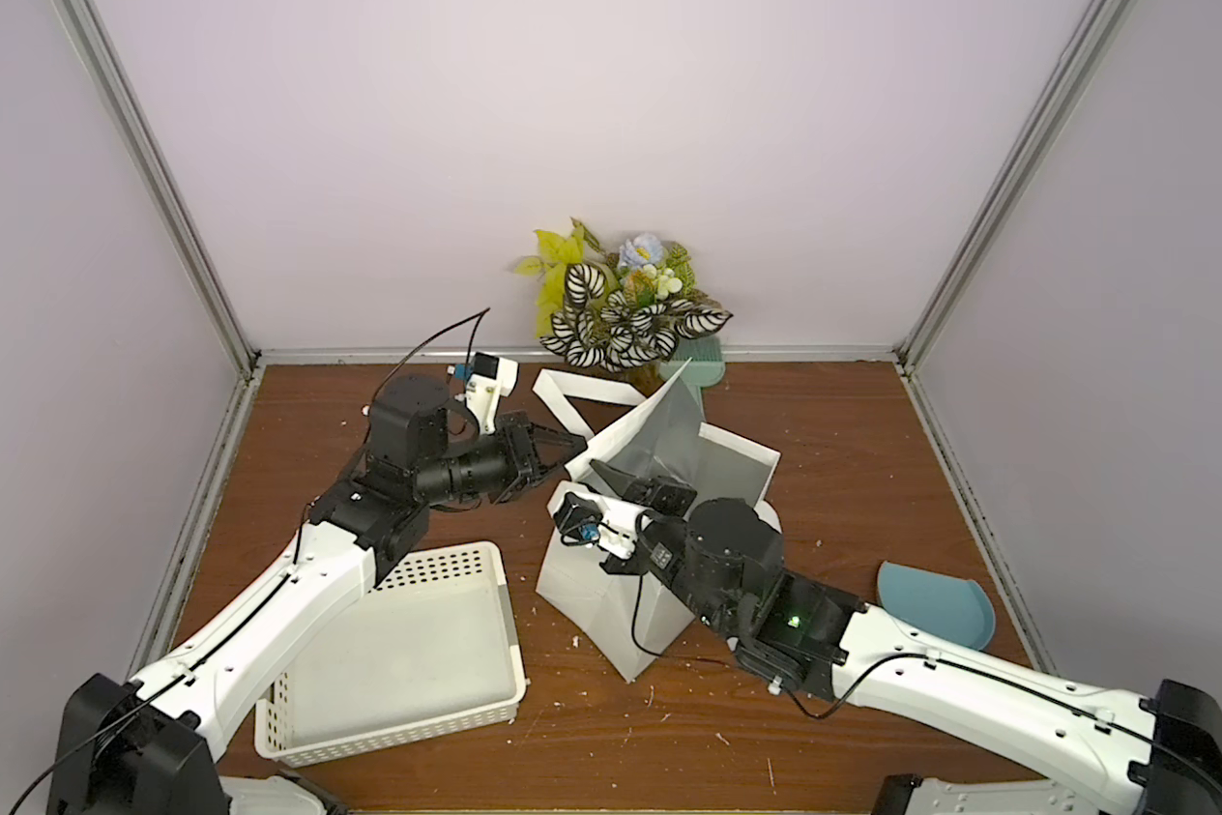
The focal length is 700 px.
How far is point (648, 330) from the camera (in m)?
0.944
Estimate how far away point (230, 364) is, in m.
1.249
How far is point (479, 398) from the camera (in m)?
0.708
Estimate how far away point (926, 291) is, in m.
1.161
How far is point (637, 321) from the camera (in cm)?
91.7
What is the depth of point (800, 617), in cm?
54.9
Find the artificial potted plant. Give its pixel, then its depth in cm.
(626, 308), 94.7 cm
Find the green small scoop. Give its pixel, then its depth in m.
(704, 366), 1.212 m
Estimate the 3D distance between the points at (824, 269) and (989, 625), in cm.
56.6
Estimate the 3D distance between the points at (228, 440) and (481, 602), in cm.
54.6
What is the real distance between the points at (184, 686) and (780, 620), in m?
0.429
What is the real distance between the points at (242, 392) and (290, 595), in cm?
84.7
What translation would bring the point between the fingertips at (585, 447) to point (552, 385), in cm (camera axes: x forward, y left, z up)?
3.6, 3.3, 6.6
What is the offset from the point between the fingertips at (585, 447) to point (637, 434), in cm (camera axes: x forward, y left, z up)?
5.9, -6.3, 1.2
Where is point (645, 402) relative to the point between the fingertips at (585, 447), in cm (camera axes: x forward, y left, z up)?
4.6, -6.9, 4.7
